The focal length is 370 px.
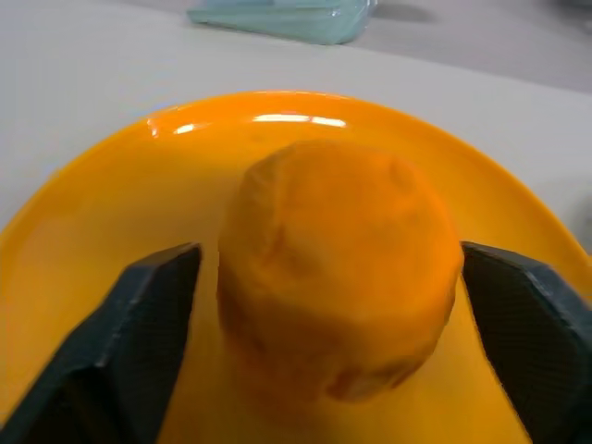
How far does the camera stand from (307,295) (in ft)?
0.220

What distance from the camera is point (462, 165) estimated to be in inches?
6.82

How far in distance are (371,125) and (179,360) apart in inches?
5.81

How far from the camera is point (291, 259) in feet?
0.232

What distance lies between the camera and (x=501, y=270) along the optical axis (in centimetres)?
7.8

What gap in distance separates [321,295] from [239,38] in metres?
0.256

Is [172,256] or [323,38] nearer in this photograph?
[172,256]

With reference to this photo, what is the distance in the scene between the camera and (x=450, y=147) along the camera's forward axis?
17.6 centimetres

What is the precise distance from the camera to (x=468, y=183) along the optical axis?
169mm

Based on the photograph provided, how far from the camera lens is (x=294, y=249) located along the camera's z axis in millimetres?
71

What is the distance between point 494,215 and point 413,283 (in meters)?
0.111

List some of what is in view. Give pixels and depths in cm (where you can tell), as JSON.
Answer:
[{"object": "yellow plate", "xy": [83, 230]}, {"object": "yellow-orange chunk", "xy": [337, 277], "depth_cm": 6.8}]

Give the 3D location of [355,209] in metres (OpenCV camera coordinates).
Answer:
(0.012, -0.003, 0.077)

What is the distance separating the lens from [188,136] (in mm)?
168

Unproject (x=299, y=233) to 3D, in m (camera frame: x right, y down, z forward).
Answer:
(0.001, 0.002, 0.073)

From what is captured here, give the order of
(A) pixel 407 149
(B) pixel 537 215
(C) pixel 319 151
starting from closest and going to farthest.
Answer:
1. (C) pixel 319 151
2. (B) pixel 537 215
3. (A) pixel 407 149

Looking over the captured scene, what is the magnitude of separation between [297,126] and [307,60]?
0.100 meters
